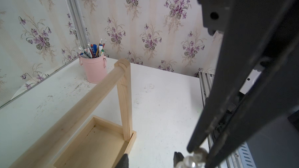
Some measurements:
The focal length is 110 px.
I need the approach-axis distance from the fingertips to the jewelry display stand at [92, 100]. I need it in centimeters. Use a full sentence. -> Projected onto the approach axis, the distance from the fingertips to the jewelry display stand at [92, 100] comes to 4.9cm.
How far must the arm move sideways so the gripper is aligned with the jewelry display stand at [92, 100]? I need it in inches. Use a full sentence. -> Measured left/right from the fingertips, the jewelry display stand at [92, 100] sits 2.7in to the left.
